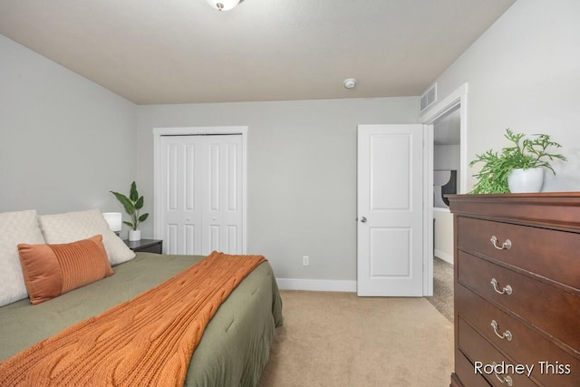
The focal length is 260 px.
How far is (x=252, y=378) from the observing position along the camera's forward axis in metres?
1.36

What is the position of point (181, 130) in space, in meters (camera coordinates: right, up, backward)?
(-1.50, 0.87, -3.54)

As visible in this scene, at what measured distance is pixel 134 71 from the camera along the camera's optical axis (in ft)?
8.45

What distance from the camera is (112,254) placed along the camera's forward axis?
6.95 ft

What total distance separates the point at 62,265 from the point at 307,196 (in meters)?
2.48

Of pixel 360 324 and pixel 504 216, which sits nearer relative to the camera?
pixel 504 216

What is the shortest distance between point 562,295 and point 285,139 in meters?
2.95

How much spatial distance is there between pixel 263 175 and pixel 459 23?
246cm

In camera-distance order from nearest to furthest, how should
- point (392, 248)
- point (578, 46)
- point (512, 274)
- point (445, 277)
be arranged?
point (512, 274)
point (578, 46)
point (392, 248)
point (445, 277)

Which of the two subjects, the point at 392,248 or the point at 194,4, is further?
the point at 392,248

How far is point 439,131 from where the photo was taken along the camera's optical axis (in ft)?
15.0

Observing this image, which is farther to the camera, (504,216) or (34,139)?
(34,139)

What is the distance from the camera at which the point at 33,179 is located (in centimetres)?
224

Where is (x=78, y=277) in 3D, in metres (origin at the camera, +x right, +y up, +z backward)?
(-1.32, -0.53, -1.60)

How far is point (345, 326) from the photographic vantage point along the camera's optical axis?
7.86 ft

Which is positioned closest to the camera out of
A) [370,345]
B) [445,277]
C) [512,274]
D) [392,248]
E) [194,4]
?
[512,274]

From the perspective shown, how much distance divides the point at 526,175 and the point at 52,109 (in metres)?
3.61

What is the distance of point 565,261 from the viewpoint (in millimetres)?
795

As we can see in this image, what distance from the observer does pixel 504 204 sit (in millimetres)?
1032

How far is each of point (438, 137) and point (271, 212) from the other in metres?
3.66

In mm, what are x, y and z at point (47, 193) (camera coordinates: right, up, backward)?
(-2241, 0, -2363)

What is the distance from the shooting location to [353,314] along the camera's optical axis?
2.66 m

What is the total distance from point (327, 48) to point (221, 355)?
7.40 feet
